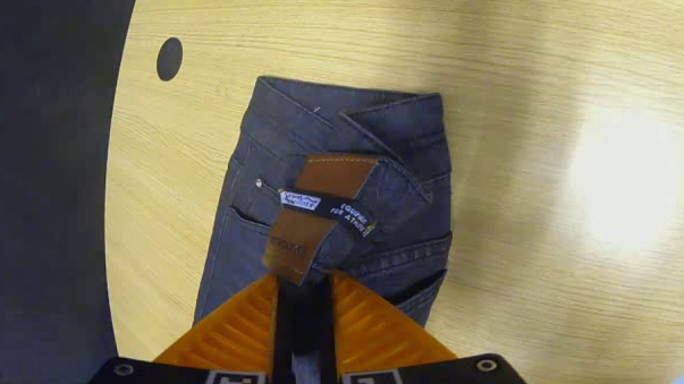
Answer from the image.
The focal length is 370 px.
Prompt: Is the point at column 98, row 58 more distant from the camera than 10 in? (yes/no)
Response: Yes.

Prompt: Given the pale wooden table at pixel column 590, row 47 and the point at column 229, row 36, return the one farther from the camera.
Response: The point at column 229, row 36.

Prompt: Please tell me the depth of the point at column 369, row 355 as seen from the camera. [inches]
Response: 4 in.

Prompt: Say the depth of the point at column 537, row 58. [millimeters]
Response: 187 mm.

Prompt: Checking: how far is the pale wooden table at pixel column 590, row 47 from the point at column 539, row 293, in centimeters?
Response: 18 cm.

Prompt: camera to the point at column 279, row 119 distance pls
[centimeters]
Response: 28 cm.

